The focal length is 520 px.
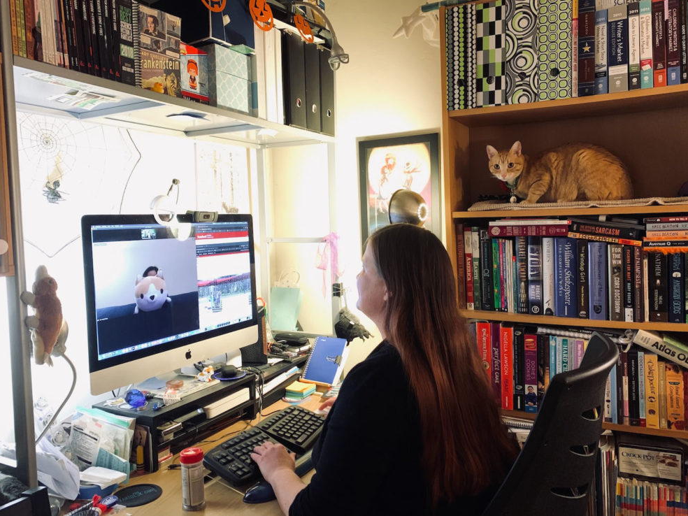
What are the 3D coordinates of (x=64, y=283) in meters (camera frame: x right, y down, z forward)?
(-0.81, 0.07, 1.53)

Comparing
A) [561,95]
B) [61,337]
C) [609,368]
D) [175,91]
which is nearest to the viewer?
[609,368]

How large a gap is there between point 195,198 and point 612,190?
1504 mm

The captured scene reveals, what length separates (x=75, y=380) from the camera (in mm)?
1138

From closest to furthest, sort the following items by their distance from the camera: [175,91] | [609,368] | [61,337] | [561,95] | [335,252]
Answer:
[609,368], [61,337], [175,91], [561,95], [335,252]

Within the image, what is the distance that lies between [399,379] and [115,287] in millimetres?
744

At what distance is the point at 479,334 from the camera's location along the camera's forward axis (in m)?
1.84

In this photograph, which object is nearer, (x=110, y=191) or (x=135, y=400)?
(x=135, y=400)

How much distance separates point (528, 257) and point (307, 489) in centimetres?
112

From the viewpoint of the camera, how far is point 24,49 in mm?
989

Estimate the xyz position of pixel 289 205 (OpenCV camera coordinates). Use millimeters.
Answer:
(-264, -254, 2555)

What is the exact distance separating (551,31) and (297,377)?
1435 millimetres

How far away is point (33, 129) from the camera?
143 centimetres

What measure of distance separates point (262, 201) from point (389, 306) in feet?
4.57

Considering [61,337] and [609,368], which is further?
[61,337]

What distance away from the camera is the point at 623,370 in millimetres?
1643

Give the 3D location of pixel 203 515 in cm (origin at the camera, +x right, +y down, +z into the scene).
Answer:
(-29, 54, 110)

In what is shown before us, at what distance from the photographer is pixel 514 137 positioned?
79.5 inches

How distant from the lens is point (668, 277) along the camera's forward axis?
159 centimetres

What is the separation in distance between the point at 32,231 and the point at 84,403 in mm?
536

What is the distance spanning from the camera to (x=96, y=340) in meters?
1.23

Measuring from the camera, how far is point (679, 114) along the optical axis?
5.80ft

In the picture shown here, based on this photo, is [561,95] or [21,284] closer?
[21,284]
